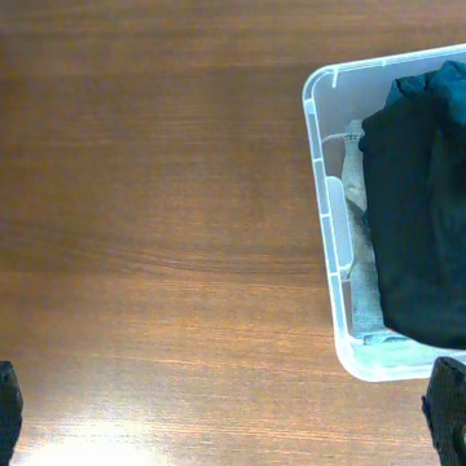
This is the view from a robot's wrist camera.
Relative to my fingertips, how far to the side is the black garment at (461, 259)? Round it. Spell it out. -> right twenty centimetres
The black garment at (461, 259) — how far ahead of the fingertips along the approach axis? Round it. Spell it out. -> twenty-four centimetres
